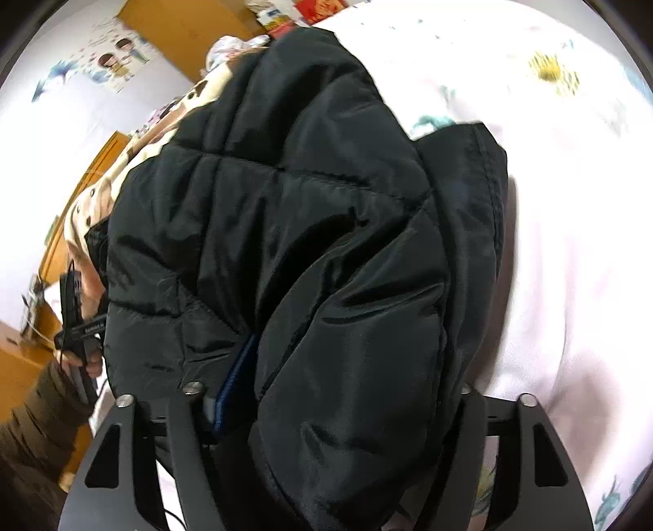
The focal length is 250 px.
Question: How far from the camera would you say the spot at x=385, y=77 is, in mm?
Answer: 207 mm

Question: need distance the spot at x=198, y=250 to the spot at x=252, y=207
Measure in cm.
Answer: 4.2 cm

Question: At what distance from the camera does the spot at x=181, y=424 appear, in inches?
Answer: 2.1 in

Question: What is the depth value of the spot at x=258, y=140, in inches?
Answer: 4.4 in

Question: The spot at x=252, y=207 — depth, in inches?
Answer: 4.3 in

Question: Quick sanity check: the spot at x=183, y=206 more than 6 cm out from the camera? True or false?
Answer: true

